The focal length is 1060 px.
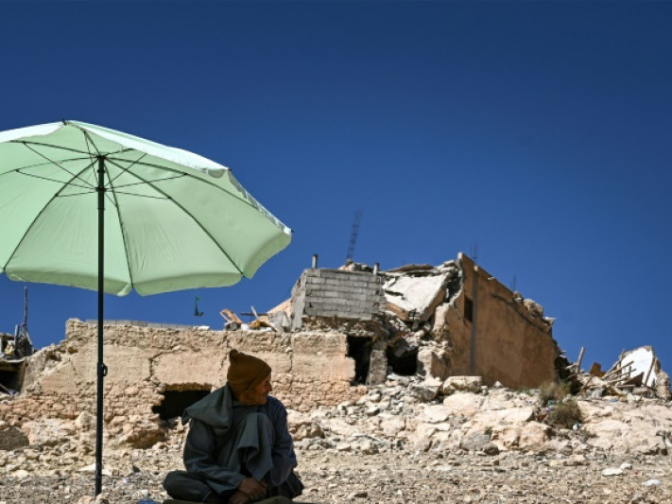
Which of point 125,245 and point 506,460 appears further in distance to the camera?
point 506,460

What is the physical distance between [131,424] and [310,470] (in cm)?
615

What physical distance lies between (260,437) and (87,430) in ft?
46.4

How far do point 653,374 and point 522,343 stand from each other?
433cm

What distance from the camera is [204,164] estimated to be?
6.75m

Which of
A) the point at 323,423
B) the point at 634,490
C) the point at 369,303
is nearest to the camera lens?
the point at 634,490

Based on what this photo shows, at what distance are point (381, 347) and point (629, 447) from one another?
6907mm

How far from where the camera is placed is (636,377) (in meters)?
26.0

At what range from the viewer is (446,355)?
73.0 feet

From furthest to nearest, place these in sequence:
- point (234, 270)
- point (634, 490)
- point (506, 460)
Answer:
point (506, 460) → point (634, 490) → point (234, 270)

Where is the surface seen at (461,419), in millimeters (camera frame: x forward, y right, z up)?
(17320, 2054, -2733)

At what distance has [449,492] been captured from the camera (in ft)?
33.2

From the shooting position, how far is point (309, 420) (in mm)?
18205

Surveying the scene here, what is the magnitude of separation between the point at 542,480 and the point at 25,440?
10884 mm

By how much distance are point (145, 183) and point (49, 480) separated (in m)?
5.69

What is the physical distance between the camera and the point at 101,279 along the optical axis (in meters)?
7.25

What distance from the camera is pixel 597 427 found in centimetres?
1644

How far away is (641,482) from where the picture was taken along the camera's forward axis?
1100 centimetres

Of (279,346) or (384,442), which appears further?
(279,346)

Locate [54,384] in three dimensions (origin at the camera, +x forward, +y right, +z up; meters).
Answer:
(19.74, -5.24, -2.46)

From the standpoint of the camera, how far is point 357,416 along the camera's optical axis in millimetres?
18936

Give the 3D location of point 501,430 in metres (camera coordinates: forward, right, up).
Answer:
(15.95, 2.49, -2.69)

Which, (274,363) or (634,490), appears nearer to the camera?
(634,490)
